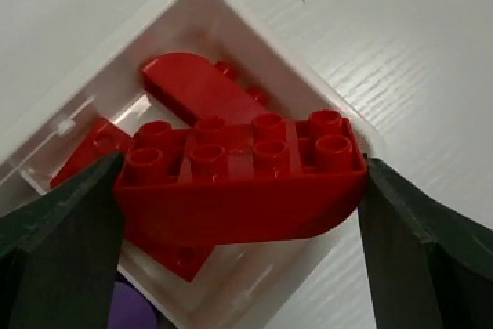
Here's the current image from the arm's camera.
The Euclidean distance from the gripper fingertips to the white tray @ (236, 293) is 6 cm.
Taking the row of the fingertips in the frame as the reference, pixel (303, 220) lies below it.
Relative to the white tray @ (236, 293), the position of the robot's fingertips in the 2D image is higher.
